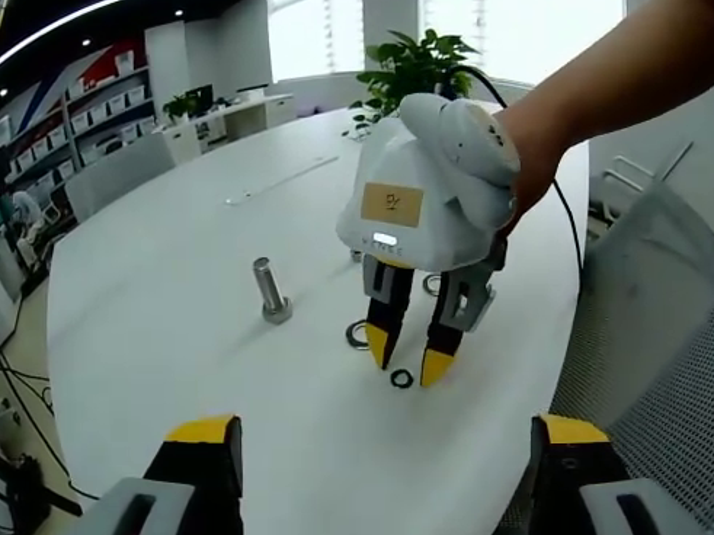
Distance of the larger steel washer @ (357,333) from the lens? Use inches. 11.1 inches
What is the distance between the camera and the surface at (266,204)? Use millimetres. 536 millimetres
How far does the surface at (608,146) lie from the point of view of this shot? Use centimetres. 170.8 centimetres
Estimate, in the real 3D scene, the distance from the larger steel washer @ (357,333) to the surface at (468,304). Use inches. 5.0 inches
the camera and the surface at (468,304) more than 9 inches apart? nope
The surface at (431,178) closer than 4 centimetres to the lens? nope
